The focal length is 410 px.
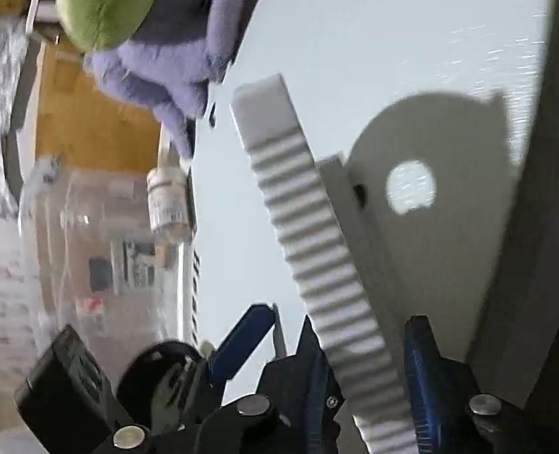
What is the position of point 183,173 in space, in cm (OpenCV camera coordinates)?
(-11.7, -6.3, 48.5)

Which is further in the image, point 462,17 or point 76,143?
point 76,143

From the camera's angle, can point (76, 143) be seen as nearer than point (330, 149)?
No

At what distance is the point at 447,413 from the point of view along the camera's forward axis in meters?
0.070

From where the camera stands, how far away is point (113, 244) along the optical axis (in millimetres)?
625

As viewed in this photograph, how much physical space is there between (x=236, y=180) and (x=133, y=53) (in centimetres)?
19.4

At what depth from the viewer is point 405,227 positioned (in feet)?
0.488

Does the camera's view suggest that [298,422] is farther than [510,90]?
No

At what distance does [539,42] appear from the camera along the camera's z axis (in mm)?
92

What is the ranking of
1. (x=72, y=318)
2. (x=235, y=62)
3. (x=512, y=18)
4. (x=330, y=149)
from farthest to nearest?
(x=72, y=318), (x=235, y=62), (x=330, y=149), (x=512, y=18)

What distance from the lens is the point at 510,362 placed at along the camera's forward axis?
0.139 metres

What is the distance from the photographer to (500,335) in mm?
126

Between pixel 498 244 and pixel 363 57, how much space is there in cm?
10.6

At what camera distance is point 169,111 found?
1.524 feet

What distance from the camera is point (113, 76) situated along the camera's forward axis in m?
0.421

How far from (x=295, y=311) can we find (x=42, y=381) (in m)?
0.148

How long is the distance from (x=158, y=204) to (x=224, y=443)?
408 mm

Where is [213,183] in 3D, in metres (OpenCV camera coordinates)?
(-0.064, -0.041, 0.388)

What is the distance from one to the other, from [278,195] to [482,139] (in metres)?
0.067

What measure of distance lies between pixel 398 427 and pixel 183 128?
16.77 inches

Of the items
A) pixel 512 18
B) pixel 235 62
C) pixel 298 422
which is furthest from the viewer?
pixel 235 62

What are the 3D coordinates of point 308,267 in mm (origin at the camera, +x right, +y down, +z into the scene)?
(7, 10, 102)

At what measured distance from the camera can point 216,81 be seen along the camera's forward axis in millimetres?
376
